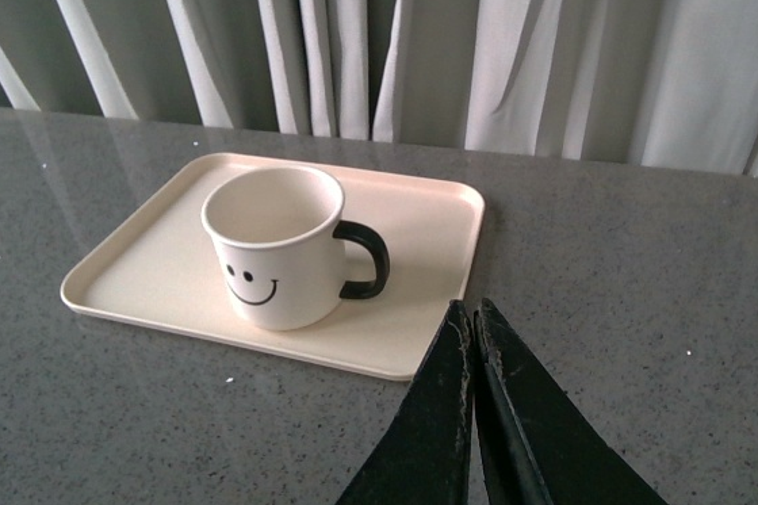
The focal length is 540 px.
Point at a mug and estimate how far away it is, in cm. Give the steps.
Pixel: (275, 228)
Edge pixels: (263, 169), (325, 315)
Size in pixels = √((325 - 263)² + (315 - 169)²) = 159 px
Real size ≈ 11.7 cm
Distance = focal length · real size / size in pixels = 540 · 11.7 / 159 = 39.7 cm
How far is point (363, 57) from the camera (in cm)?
55.4
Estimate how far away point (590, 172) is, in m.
0.562
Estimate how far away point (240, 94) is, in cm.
63.2
